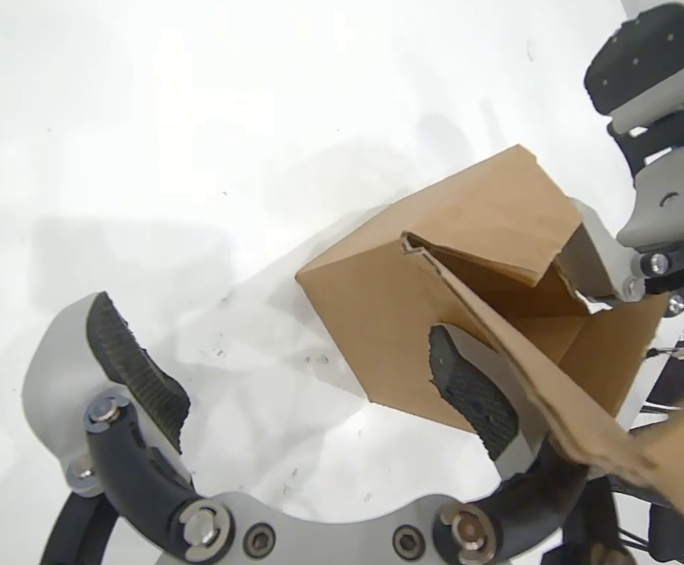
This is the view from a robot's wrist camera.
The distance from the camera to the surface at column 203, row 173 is 155 mm.
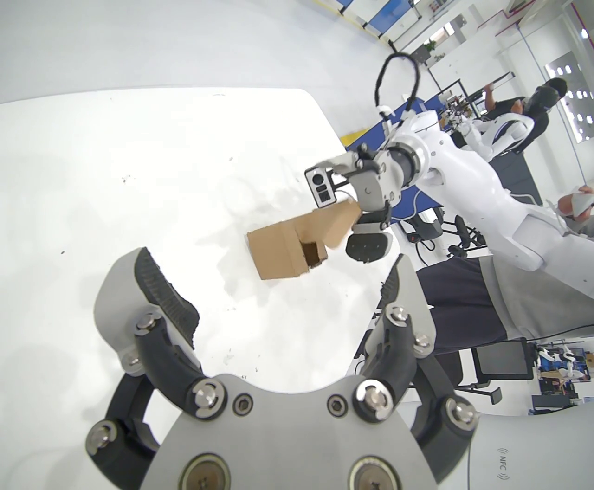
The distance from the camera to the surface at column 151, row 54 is 1111 mm.
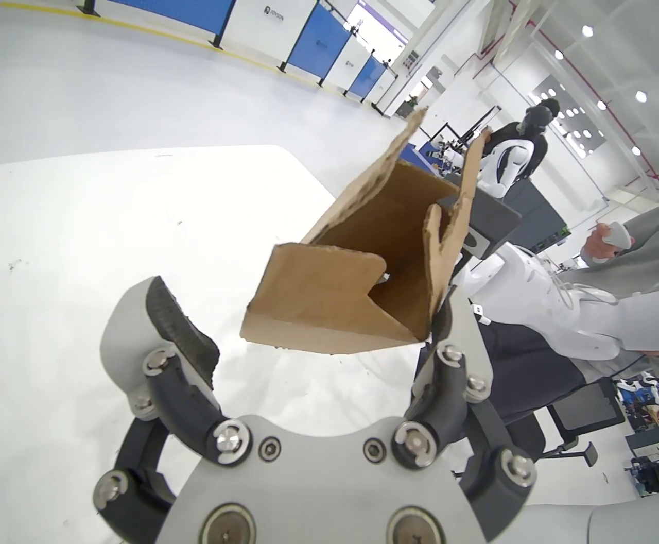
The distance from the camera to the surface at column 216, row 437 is 58 mm.
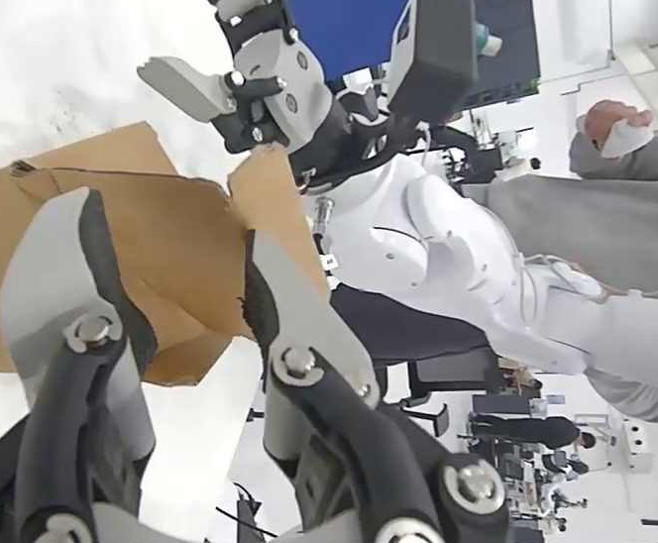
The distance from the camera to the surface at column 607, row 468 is 5720 mm.
